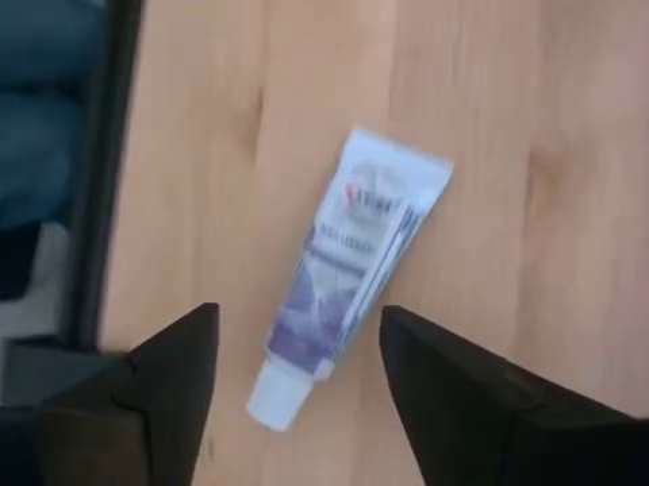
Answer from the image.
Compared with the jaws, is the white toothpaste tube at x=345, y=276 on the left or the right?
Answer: right
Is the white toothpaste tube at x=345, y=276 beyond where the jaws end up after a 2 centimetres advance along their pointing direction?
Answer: yes
